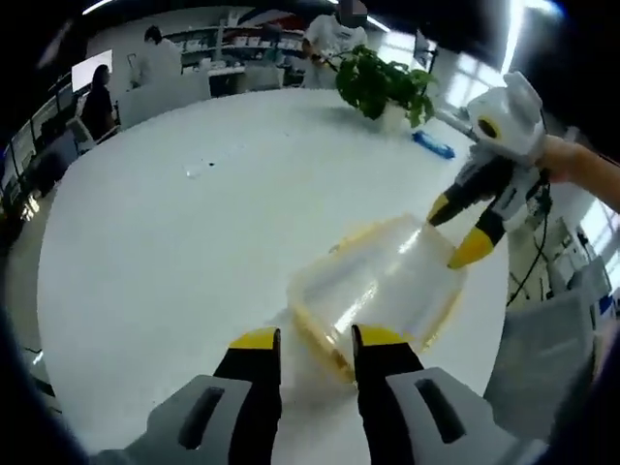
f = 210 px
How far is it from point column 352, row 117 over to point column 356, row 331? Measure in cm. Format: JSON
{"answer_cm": 76.7}
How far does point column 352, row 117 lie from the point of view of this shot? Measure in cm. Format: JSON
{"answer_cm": 68.2}
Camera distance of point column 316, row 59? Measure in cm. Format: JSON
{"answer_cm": 100.2}
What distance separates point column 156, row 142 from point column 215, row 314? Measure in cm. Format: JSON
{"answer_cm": 51.9}
